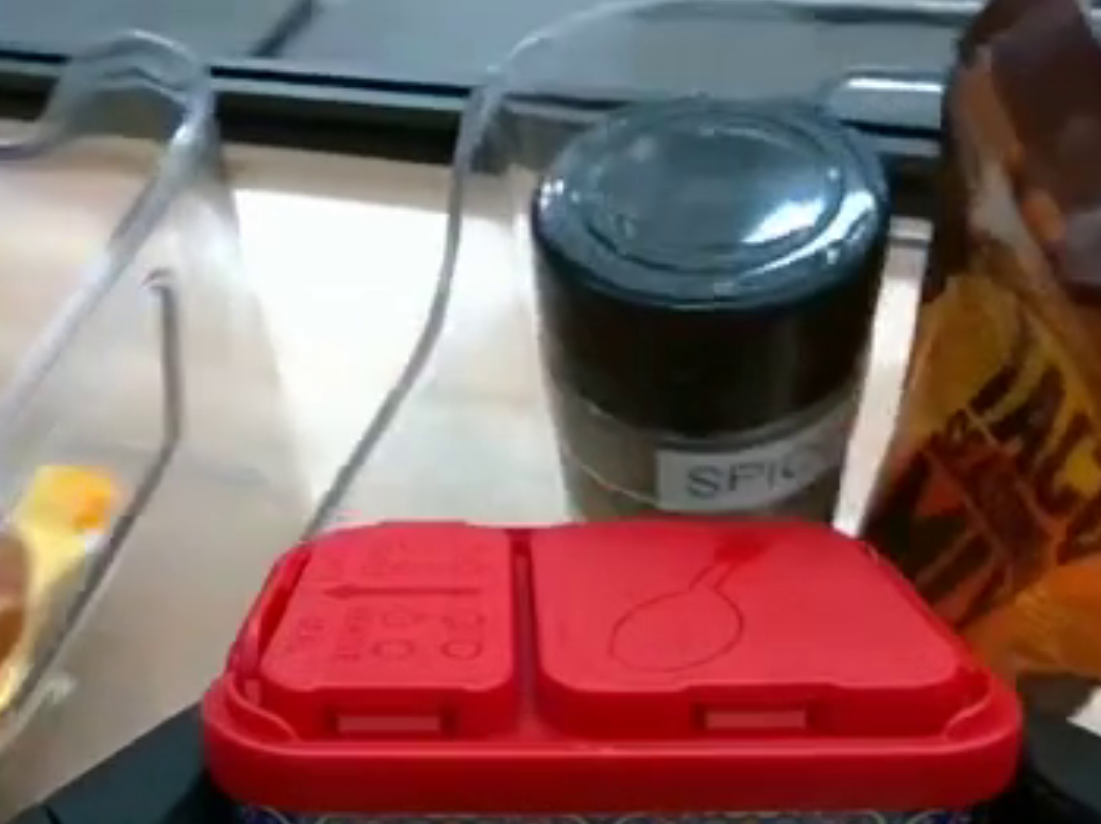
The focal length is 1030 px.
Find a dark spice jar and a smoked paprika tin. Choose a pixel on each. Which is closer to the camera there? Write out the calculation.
Dark spice jar: pixel (712, 303), depth ≈ 11.8 cm
Smoked paprika tin: pixel (605, 812), depth ≈ 7.7 cm
Depths: 7.7 < 11.8
Closer: smoked paprika tin
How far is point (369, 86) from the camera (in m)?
0.326
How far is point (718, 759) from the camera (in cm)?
7.6
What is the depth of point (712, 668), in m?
0.080
